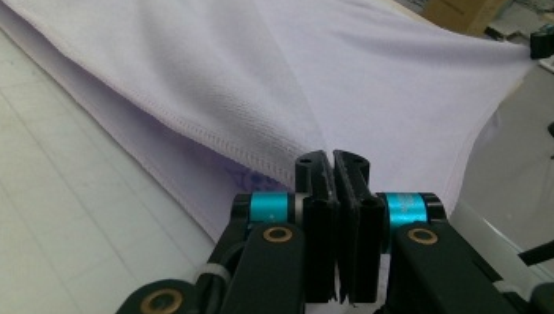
[INFO] the surface at (415, 98)-the surface at (288, 175) closer to camera: surface at (288, 175)
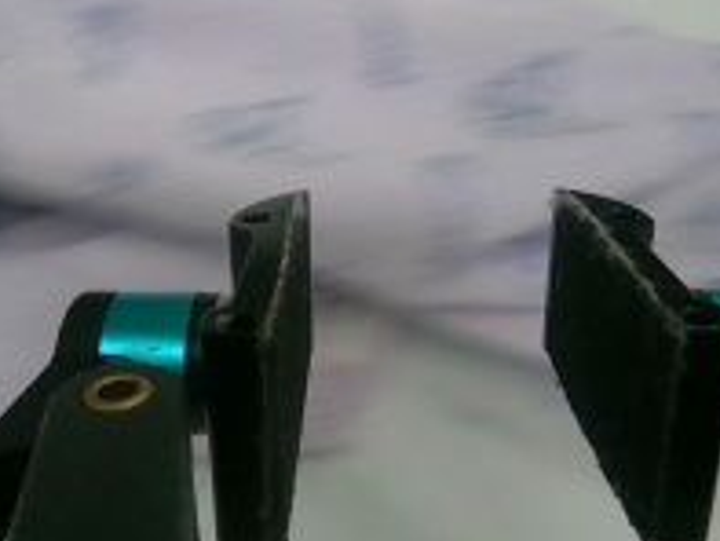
[INFO] the surface at (177, 228)-the surface at (667, 381) closer to camera: surface at (667, 381)
